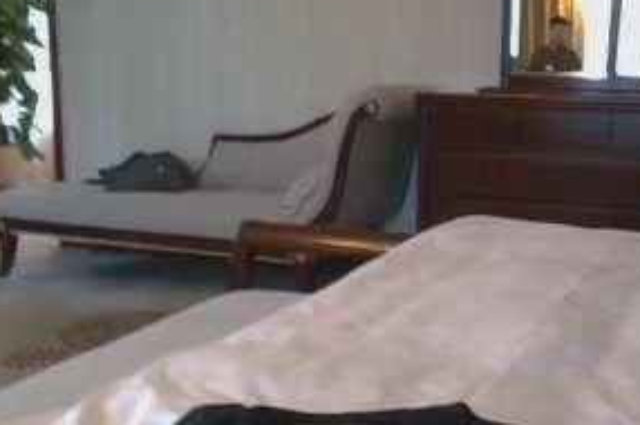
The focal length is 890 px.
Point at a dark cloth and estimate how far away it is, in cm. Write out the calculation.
Location: (164, 171)
Edges: (99, 172), (191, 172)
Apparent span = 191 - 99 = 92 px
Real span: about 41.8 cm
Depth = focal length * real span / apparent span = 890 * 41.8 / 92 = 404.4 cm
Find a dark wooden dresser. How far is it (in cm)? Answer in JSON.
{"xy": [596, 159], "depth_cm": 312.4}
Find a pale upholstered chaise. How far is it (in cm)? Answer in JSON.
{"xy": [339, 171], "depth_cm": 317.4}
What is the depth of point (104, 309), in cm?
328.6
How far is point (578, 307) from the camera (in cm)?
119.1
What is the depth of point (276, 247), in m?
2.02
